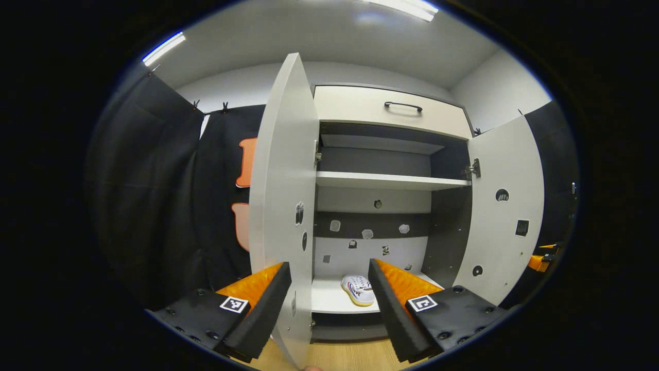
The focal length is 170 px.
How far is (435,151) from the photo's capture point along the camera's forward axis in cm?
59.1

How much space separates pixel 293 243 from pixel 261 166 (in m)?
0.142

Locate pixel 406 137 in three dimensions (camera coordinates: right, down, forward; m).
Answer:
(0.250, -0.179, 0.466)

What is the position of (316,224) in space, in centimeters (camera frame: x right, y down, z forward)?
(-5.3, 17.6, 66.3)

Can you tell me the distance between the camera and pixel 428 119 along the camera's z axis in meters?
0.397

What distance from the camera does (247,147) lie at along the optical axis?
0.804 metres

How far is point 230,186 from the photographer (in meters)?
0.795

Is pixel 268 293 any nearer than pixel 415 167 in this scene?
Yes

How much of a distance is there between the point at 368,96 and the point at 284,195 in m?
0.428

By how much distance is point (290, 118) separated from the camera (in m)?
0.184

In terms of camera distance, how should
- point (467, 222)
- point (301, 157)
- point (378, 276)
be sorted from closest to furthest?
1. point (378, 276)
2. point (301, 157)
3. point (467, 222)

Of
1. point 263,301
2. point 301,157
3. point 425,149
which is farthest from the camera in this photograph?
point 425,149

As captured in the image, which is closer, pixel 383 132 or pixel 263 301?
pixel 263 301

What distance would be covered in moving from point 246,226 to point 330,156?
56.8 centimetres

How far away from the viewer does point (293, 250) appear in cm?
21.9

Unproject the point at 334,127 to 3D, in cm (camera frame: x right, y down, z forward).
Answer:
(1.5, -19.5, 44.7)

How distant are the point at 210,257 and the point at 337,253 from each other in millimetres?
763

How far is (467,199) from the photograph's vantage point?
40.3 centimetres

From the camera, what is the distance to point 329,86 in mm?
430

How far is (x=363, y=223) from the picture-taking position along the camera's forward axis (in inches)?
25.78

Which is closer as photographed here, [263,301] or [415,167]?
[263,301]

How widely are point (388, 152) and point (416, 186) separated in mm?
238

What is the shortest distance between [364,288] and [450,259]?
1.103 ft
